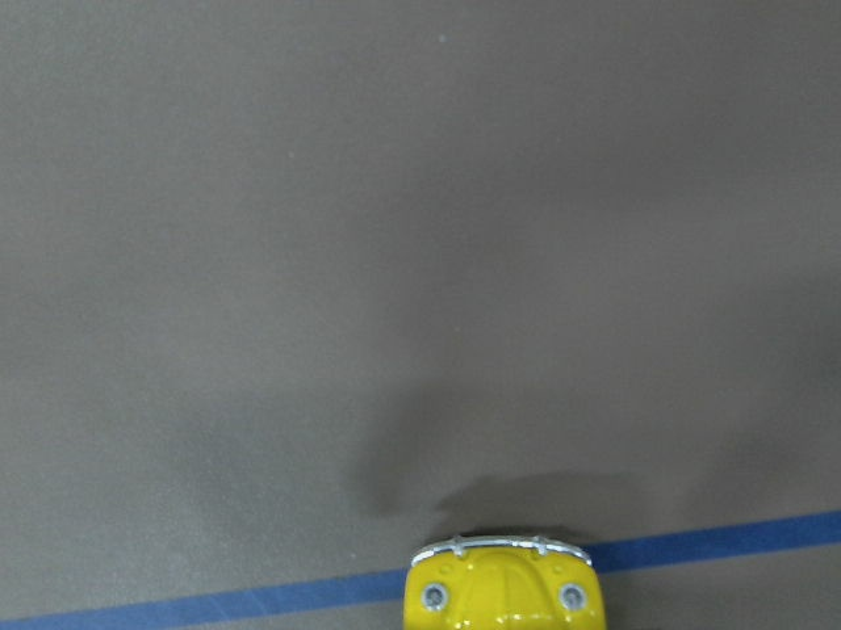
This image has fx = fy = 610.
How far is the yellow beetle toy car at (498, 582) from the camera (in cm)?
14.0
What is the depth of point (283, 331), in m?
0.146
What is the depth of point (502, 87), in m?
0.123
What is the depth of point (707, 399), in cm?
14.3
